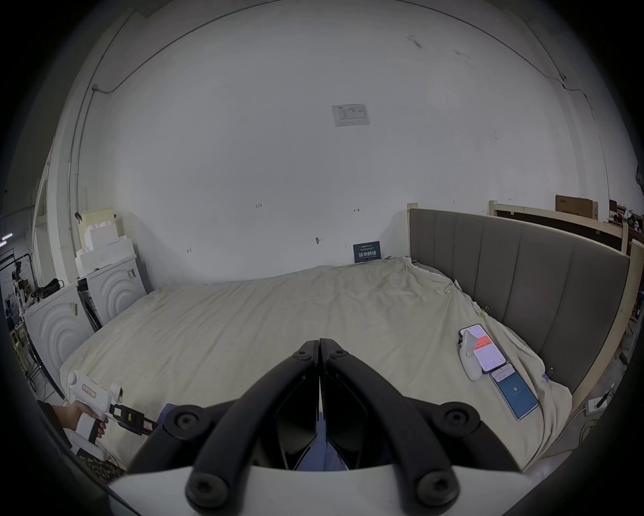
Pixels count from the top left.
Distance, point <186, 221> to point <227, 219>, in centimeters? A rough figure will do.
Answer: 37 cm.
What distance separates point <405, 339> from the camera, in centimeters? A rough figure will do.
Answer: 47 cm.
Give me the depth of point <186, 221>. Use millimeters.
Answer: 1177 mm.
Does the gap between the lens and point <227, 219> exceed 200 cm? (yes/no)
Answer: No.
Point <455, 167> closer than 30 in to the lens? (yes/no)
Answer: No.
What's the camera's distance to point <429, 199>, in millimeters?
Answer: 1136 mm.
